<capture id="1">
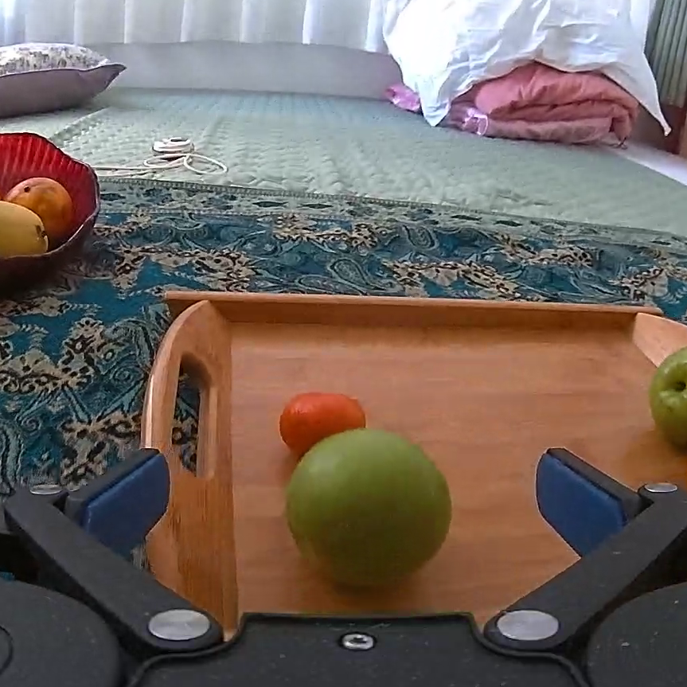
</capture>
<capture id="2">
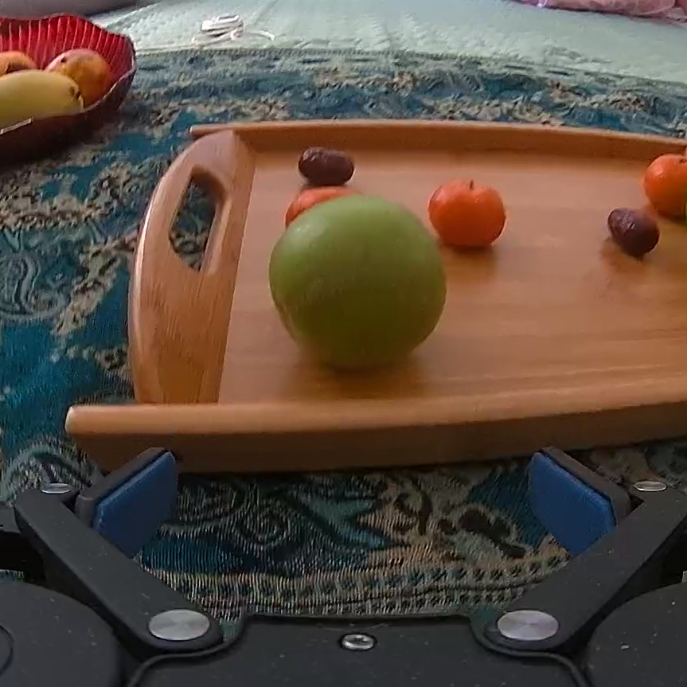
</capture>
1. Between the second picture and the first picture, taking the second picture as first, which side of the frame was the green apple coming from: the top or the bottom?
The top.
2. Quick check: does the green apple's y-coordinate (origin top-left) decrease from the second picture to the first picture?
No.
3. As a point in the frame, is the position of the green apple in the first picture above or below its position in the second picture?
Below.
